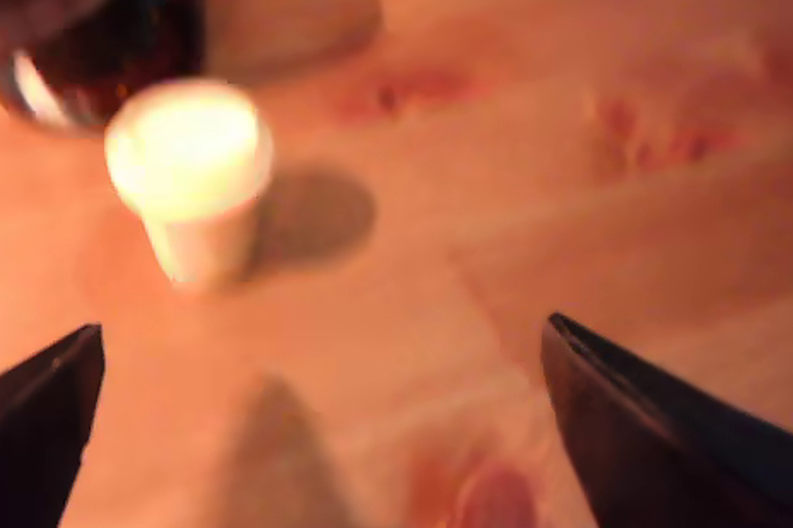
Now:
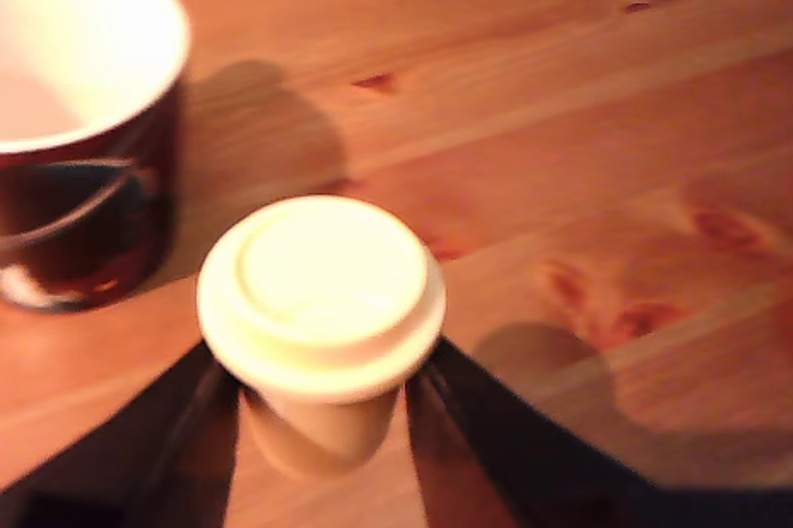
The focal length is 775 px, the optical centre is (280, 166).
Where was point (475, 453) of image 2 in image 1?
on the gripper
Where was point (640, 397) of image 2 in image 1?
[691, 211]
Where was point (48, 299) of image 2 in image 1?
[69, 109]
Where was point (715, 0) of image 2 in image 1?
out of view
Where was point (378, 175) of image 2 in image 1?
[414, 24]
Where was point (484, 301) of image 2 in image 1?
[521, 128]
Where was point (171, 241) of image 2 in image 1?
[196, 72]
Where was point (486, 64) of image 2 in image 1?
out of view
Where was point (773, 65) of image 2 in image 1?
out of view
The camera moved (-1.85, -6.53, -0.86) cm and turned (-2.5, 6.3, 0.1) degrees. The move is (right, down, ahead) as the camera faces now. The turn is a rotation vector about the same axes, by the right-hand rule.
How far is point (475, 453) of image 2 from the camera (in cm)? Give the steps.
In image 1: it moves with the camera, so can't triangulate
Depth ≈ 8.8 cm
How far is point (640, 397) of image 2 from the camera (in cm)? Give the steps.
In image 1: (691, 211)
Lens distortion: small
With the camera's turn undone = (691, 211) rotated by (2.5, -6.3, -0.1) degrees = (587, 175)
Shift in y = 175 - 397 = -222 px
Pixels from centre = 175 - 166 = 9 px
Depth = (focal length × move down - pixels from centre × move ahead) / shift = (775 × (-6.53) - 9 × (-0.86)) / (-222) = (-5060.75 - (-7.74)) / (-222) = -5053.01 / (-222) = 22.8 cm
